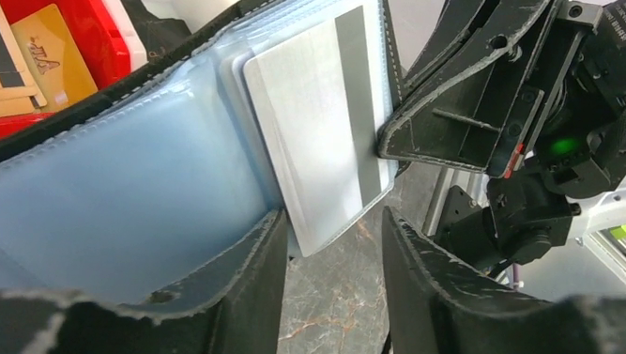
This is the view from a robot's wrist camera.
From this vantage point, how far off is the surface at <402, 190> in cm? Around 50.0 cm.
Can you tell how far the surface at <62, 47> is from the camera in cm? Around 31.1 cm.
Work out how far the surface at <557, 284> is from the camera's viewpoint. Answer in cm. Around 58.5 cm.
